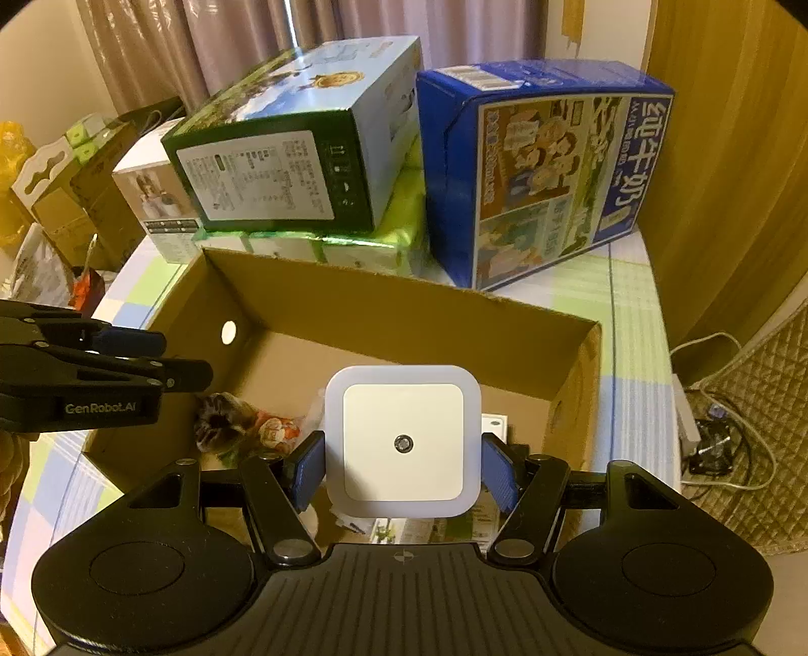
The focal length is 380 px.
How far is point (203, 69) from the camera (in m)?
0.963
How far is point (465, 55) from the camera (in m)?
0.941
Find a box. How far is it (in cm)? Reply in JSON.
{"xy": [540, 156], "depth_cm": 27.8}
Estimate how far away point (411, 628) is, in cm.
4.0
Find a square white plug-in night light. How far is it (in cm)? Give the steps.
Position in the image: (402, 427)
Opposite edges: (402, 365), (402, 517)
Size in the image = 517 - 365 = 152 px
Physical size: about 5.6 cm
Distance from the camera = focal length * physical size / size in the image = 380 * 5.6 / 152 = 14.0 cm
